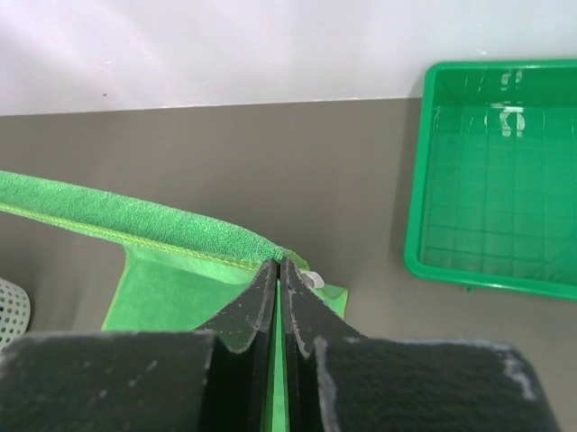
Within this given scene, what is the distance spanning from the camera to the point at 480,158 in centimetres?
40.0

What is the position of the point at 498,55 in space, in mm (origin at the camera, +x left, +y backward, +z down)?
(-226, -377, -177)

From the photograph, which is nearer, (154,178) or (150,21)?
(150,21)

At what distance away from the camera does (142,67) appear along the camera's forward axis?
0.489 m

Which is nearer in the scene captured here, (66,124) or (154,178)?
(154,178)

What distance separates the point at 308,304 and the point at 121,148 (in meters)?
0.552

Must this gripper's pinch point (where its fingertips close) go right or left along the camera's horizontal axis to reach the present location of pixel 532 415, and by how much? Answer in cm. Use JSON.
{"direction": "right", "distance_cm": 2.4}

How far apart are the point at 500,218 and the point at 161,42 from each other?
44.8 centimetres

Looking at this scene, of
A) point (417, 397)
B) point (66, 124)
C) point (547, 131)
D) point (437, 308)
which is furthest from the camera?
point (66, 124)

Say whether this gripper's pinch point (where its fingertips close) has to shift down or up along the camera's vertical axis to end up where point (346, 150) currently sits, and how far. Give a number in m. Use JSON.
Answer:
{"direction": "up", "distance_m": 0.107}

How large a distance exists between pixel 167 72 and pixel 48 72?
0.203m

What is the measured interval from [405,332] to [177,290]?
269 millimetres

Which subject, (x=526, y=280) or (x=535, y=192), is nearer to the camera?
(x=526, y=280)

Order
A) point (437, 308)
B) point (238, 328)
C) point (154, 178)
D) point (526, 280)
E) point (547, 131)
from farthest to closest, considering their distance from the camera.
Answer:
1. point (154, 178)
2. point (547, 131)
3. point (437, 308)
4. point (526, 280)
5. point (238, 328)

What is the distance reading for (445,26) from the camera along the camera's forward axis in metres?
0.357

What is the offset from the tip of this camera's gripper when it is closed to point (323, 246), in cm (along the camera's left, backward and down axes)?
(-4.4, -26.0, 1.1)

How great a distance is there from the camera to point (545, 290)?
28.1 cm

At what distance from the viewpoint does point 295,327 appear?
0.079 meters

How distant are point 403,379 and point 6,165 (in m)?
0.781

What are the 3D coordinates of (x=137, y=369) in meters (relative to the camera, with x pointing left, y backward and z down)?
(0.014, -0.031, 0.014)

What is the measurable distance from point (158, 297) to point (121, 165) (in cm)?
23.0

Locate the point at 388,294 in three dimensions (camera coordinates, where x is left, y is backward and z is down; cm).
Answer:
(-10.5, -37.0, 8.0)

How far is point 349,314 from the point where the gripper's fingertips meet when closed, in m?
0.247

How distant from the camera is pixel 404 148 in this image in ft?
1.412

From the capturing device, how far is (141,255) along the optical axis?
46.5cm

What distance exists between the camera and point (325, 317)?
86 mm

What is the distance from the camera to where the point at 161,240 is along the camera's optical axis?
182 millimetres
